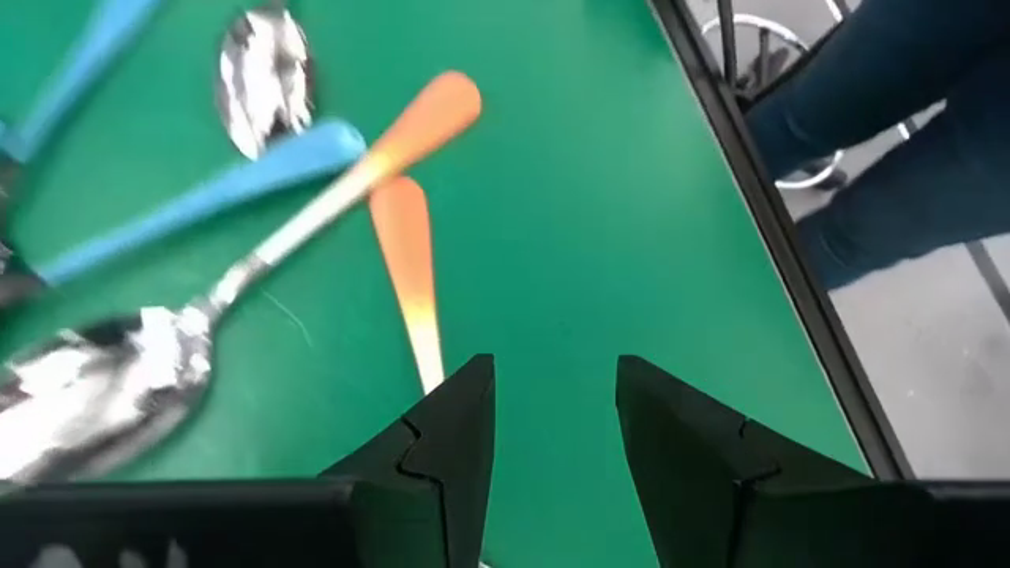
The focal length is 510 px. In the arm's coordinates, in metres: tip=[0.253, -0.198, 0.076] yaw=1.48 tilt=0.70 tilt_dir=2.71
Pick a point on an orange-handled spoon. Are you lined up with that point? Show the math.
Orange-handled spoon: pixel (415, 284)
Spot straight below the gripper: (481, 405)
Gap right in the picture ≈ -0.025 m
Gap up in the picture ≈ 0.042 m
Picture right, in the arm's axes = (cos(yaw), sin(yaw)) = (cos(1.48), sin(1.48)) = (0.091, 0.996)
Picture up, in the arm's axes = (-sin(yaw), cos(yaw)) = (-0.996, 0.091)
Move = gap right × picture right + gap up × picture up = -0.025 × (0.091, 0.996) + 0.042 × (-0.996, 0.091) = (-0.044, -0.021) m
Target = tip + move = (0.253, -0.198) + (-0.044, -0.021) = (0.209, -0.219) m
Length of the move = √((-0.044)² + (-0.021)²) = 0.049 m
Lined up (within 0.02 m)? 0.049 ≥ 0.02, so no
